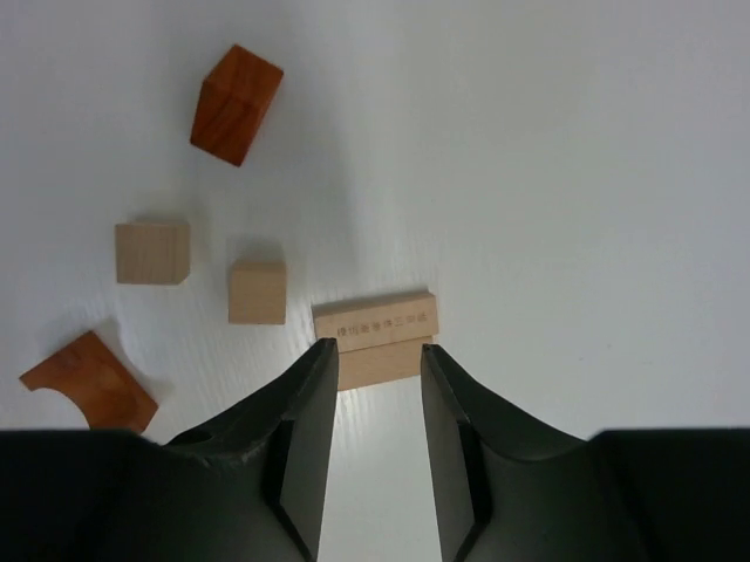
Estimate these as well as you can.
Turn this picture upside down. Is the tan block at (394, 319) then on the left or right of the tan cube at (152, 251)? Left.
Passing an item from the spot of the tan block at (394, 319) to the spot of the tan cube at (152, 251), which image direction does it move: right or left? Left.
